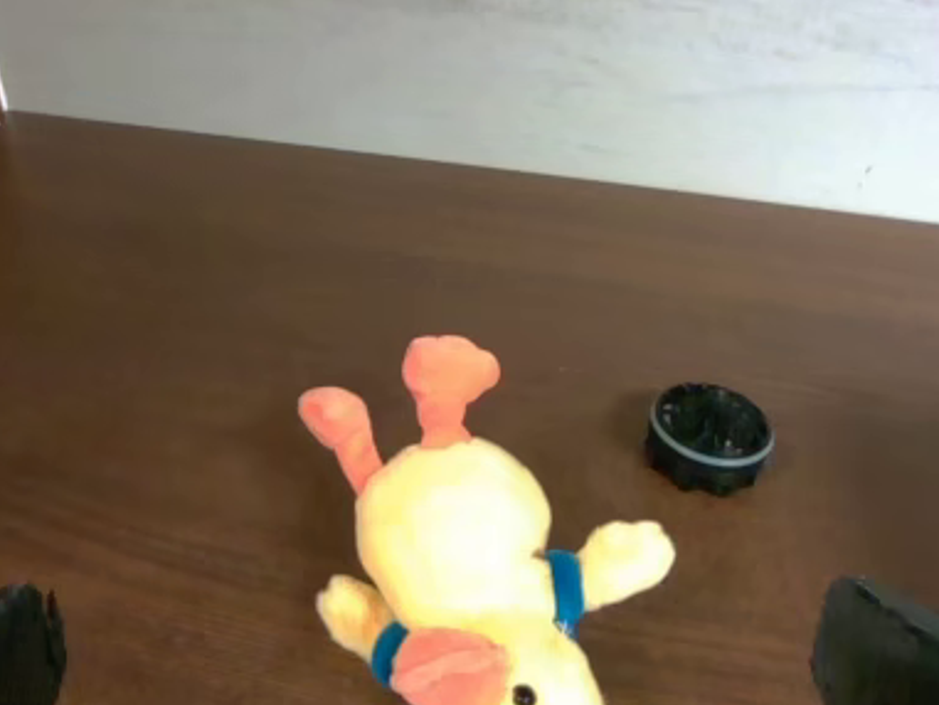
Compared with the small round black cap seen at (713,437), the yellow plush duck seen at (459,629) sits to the left in the photo.
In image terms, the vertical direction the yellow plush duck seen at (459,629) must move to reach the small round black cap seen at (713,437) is up.
